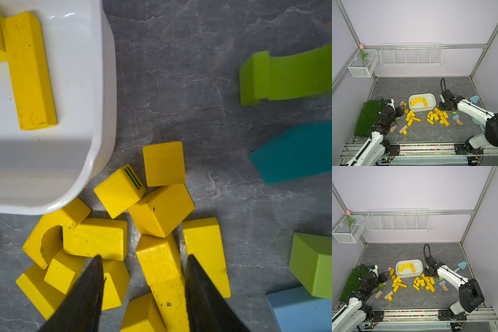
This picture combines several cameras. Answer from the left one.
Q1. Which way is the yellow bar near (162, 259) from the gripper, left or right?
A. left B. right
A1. B

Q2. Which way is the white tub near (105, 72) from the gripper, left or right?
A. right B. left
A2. B

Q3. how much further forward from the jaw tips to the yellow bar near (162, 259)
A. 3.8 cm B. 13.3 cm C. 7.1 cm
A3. A

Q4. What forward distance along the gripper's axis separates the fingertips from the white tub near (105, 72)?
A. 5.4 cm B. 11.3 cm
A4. A

